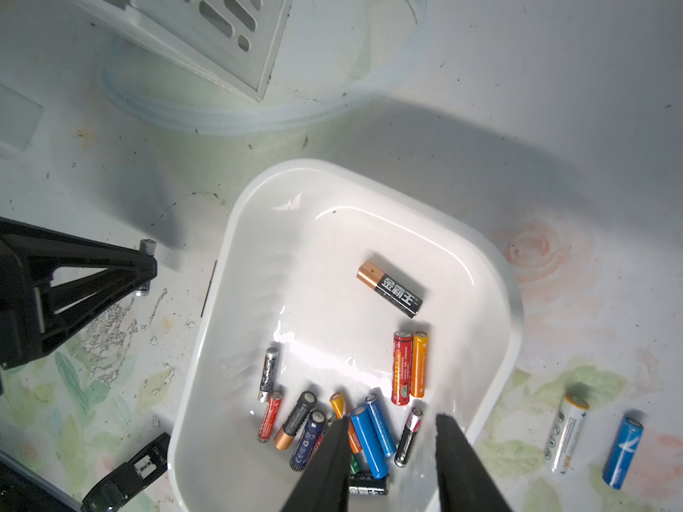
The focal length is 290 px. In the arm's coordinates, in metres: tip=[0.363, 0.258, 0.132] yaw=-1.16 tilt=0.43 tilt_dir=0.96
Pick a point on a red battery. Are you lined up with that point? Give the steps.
Red battery: at (402, 338)
Where the gripper would land: (385, 427)
Gap right in the picture ≈ -0.013 m (measured in the arm's xy plane; from this camera angle, the point appears right of the landing spot)
Gap up in the picture ≈ -0.011 m (measured in the arm's xy plane; from this camera angle, the point appears above the landing spot)
Picture right, in the arm's axes = (cos(yaw), sin(yaw)) = (cos(-1.16), sin(-1.16)) = (0.399, -0.917)
Picture up, in the arm's axes = (-sin(yaw), cos(yaw)) = (0.917, 0.399)
Move = gap right · picture right + gap up · picture up = -0.013 · (0.399, -0.917) + (-0.011) · (0.917, 0.399) = (-0.015, 0.008) m
Goal = tip + move = (0.363, 0.258) + (-0.015, 0.008) = (0.348, 0.266) m
Length of the move = √((-0.015)² + 0.008²) = 0.017 m
Lined up (within 0.02 m)? 0.017 < 0.02, so yes
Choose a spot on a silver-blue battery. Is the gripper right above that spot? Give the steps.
Silver-blue battery: at (383, 432)
Where the gripper would land: (385, 427)
Gap right in the picture ≈ -0.029 m
Gap up in the picture ≈ -0.082 m
Picture right, in the arm's axes = (cos(yaw), sin(yaw)) = (cos(-1.16), sin(-1.16)) = (0.399, -0.917)
Picture up, in the arm's axes = (-sin(yaw), cos(yaw)) = (0.917, 0.399)
Move = gap right · picture right + gap up · picture up = -0.029 · (0.399, -0.917) + (-0.082) · (0.917, 0.399) = (-0.087, -0.006) m
Goal = tip + move = (0.363, 0.258) + (-0.087, -0.006) = (0.276, 0.252) m
Length of the move = √((-0.087)² + (-0.006)²) = 0.087 m
Lined up (within 0.02 m)? 0.087 ≥ 0.02, so no
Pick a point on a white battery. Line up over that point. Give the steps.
White battery: at (570, 414)
Where the gripper would land: (385, 427)
Gap right in the picture ≈ 0.097 m
Gap up in the picture ≈ -0.049 m (measured in the arm's xy plane; from this camera angle, the point appears above the landing spot)
Picture right, in the arm's axes = (cos(yaw), sin(yaw)) = (cos(-1.16), sin(-1.16)) = (0.399, -0.917)
Picture up, in the arm's axes = (-sin(yaw), cos(yaw)) = (0.917, 0.399)
Move = gap right · picture right + gap up · picture up = 0.097 · (0.399, -0.917) + (-0.049) · (0.917, 0.399) = (-0.006, -0.108) m
Goal = tip + move = (0.363, 0.258) + (-0.006, -0.108) = (0.357, 0.150) m
Length of the move = √((-0.006)² + (-0.108)²) = 0.108 m
Lined up before moving (within 0.02 m)? 0.108 ≥ 0.02, so no
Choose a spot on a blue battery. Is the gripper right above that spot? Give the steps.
Blue battery: at (630, 431)
Where the gripper would land: (385, 427)
Gap right in the picture ≈ 0.132 m
Gap up in the picture ≈ -0.057 m
Picture right, in the arm's axes = (cos(yaw), sin(yaw)) = (cos(-1.16), sin(-1.16)) = (0.399, -0.917)
Picture up, in the arm's axes = (-sin(yaw), cos(yaw)) = (0.917, 0.399)
Move = gap right · picture right + gap up · picture up = 0.132 · (0.399, -0.917) + (-0.057) · (0.917, 0.399) = (0.000, -0.144) m
Goal = tip + move = (0.363, 0.258) + (0.000, -0.144) = (0.363, 0.114) m
Length of the move = √(0.000² + (-0.144)²) = 0.144 m
Lined up (within 0.02 m)? 0.144 ≥ 0.02, so no
